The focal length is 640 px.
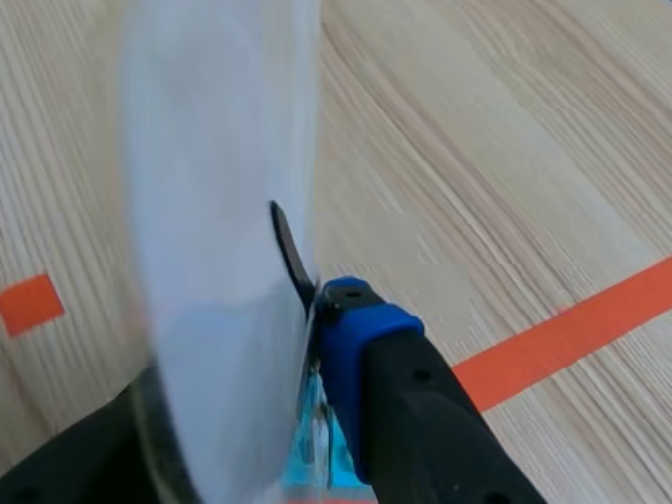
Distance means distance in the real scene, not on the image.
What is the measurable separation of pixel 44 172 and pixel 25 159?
12mm

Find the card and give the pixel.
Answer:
(229,226)

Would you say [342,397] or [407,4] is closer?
[342,397]

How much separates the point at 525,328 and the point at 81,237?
0.583 feet

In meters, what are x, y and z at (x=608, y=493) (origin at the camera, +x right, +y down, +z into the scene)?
(0.094, 0.083, 0.208)

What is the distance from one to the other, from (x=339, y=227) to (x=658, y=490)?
155 millimetres

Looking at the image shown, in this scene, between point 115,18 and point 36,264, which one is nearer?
point 36,264

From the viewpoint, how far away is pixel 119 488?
0.077m

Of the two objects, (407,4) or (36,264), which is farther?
(407,4)

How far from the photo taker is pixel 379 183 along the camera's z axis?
0.924 ft

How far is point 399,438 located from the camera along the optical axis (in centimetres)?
8.7

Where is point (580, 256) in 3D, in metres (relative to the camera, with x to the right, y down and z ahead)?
(0.105, 0.002, 0.266)

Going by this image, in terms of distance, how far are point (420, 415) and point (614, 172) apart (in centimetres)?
25.4

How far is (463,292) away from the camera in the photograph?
252mm

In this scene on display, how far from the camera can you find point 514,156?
0.298 meters

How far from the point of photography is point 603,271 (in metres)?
0.263

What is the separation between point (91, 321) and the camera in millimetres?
233

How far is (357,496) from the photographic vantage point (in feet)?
0.650
